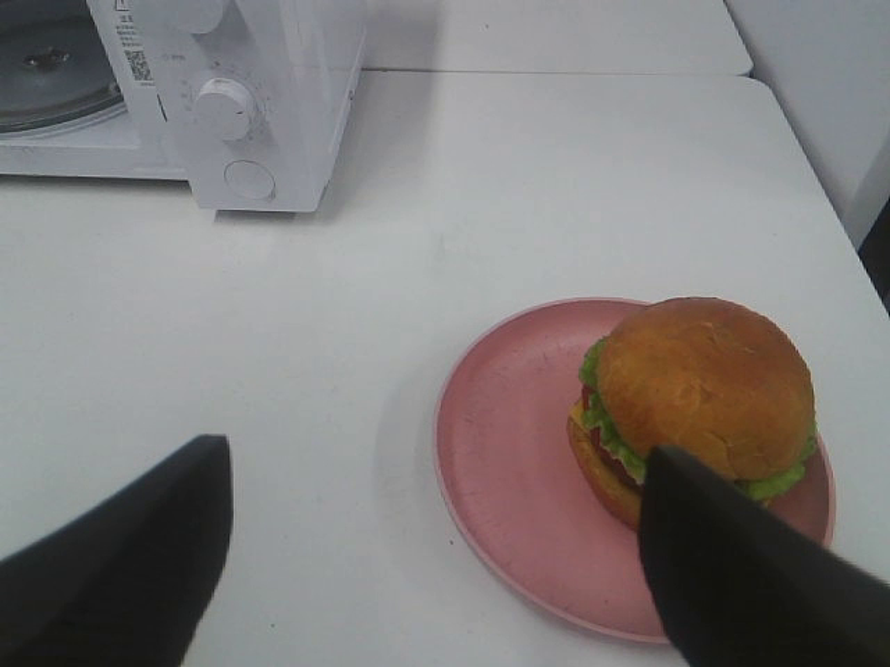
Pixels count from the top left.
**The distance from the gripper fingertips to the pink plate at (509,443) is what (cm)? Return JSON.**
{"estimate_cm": 27.0}

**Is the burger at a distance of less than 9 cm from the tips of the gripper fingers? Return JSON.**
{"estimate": false}

